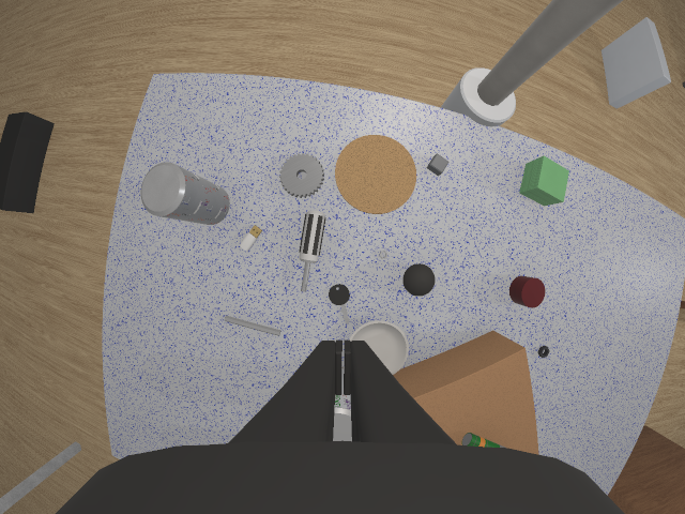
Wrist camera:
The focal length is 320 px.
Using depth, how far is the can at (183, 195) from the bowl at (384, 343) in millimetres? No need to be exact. distance from the can at (183, 195) to the bowl at (384, 343) is roughly 294 mm
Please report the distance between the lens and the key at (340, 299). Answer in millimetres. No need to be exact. The camera is separated from the key at (340, 299) by 394 mm.
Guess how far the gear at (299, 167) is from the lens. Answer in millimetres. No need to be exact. By my estimate, the gear at (299, 167) is 381 mm from the camera.
